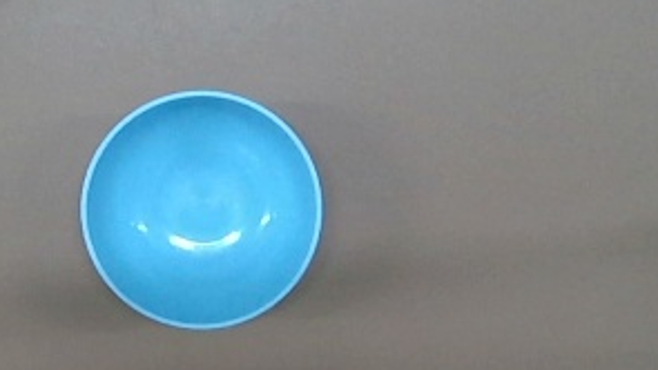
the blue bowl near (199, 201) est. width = 13.4 centimeters
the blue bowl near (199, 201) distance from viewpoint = 52.2 centimeters
